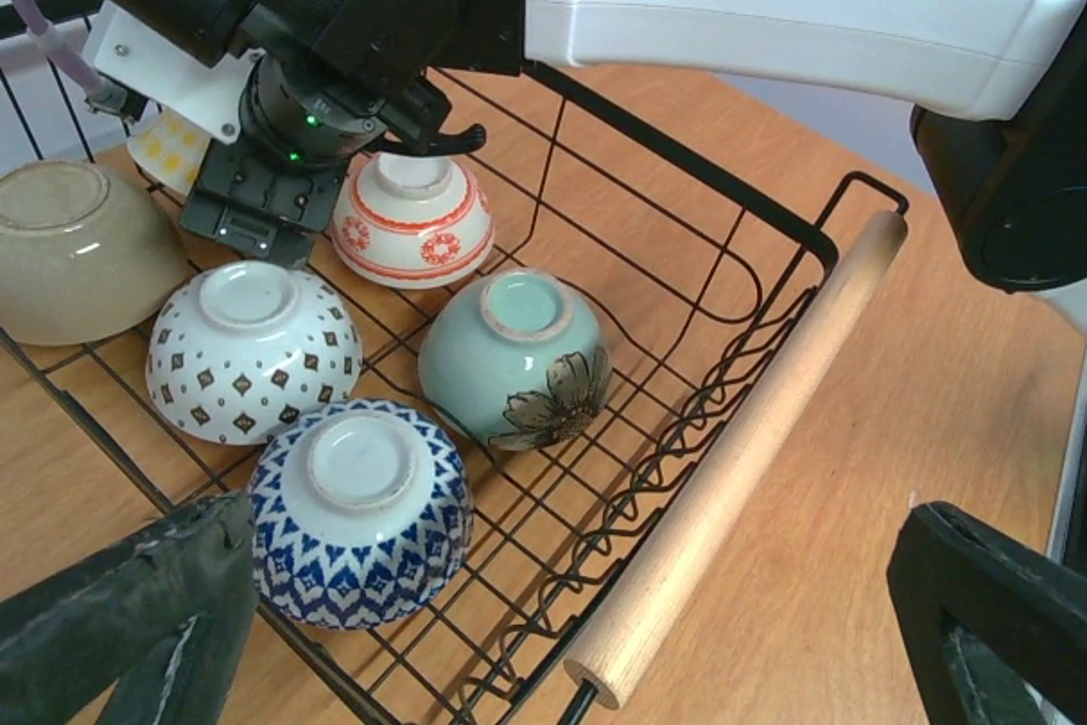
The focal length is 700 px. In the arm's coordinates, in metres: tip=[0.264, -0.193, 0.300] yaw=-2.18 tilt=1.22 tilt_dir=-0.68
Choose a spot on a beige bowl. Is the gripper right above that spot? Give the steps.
Beige bowl: at (90, 252)
Where the gripper would land: below the image
Error right in the image ≈ -0.230 m
Error up in the image ≈ 0.232 m
Image right, in the arm's axes = (cos(yaw), sin(yaw)) = (cos(-2.18), sin(-2.18)) = (-0.572, -0.820)
Image up, in the arm's axes = (-sin(yaw), cos(yaw)) = (0.820, -0.572)
Move = error right × image right + error up × image up = -0.230 × (-0.572, -0.820) + 0.232 × (0.820, -0.572) = (0.322, 0.056) m
New position = tip + move = (0.264, -0.193) + (0.322, 0.056) = (0.586, -0.137) m
Distance to move = √(0.322² + 0.056²) = 0.327 m
Lined up (within 0.02 m)? 0.327 ≥ 0.02, so no
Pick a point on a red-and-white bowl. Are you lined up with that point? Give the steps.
Red-and-white bowl: at (413, 225)
Where the gripper would land: below the image
Error right in the image ≈ -0.065 m
Error up in the image ≈ 0.295 m
Image right, in the arm's axes = (cos(yaw), sin(yaw)) = (cos(-2.18), sin(-2.18)) = (-0.572, -0.820)
Image up, in the arm's axes = (-sin(yaw), cos(yaw)) = (0.820, -0.572)
Move = error right × image right + error up × image up = -0.065 × (-0.572, -0.820) + 0.295 × (0.820, -0.572) = (0.279, -0.115) m
New position = tip + move = (0.264, -0.193) + (0.279, -0.115) = (0.543, -0.308) m
Distance to move = √(0.279² + (-0.115)²) = 0.302 m
Lined up (within 0.02 m)? 0.302 ≥ 0.02, so no
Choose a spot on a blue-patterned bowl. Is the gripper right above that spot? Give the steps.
Blue-patterned bowl: at (361, 494)
Where the gripper would land: below the image
Error right in the image ≈ -0.058 m
Error up in the image ≈ 0.109 m
Image right, in the arm's axes = (cos(yaw), sin(yaw)) = (cos(-2.18), sin(-2.18)) = (-0.572, -0.820)
Image up, in the arm's axes = (-sin(yaw), cos(yaw)) = (0.820, -0.572)
Move = error right × image right + error up × image up = -0.058 × (-0.572, -0.820) + 0.109 × (0.820, -0.572) = (0.123, -0.015) m
New position = tip + move = (0.264, -0.193) + (0.123, -0.015) = (0.387, -0.208) m
Distance to move = √(0.123² + (-0.015)²) = 0.124 m
Lined up (within 0.02 m)? 0.124 ≥ 0.02, so no
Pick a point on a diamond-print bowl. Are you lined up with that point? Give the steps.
Diamond-print bowl: at (257, 349)
Where the gripper would land: below the image
Error right in the image ≈ -0.129 m
Error up in the image ≈ 0.187 m
Image right, in the arm's axes = (cos(yaw), sin(yaw)) = (cos(-2.18), sin(-2.18)) = (-0.572, -0.820)
Image up, in the arm's axes = (-sin(yaw), cos(yaw)) = (0.820, -0.572)
Move = error right × image right + error up × image up = -0.129 × (-0.572, -0.820) + 0.187 × (0.820, -0.572) = (0.227, -0.001) m
New position = tip + move = (0.264, -0.193) + (0.227, -0.001) = (0.491, -0.194) m
Distance to move = √(0.227² + (-0.001)²) = 0.227 m
Lined up (within 0.02 m)? 0.227 ≥ 0.02, so no
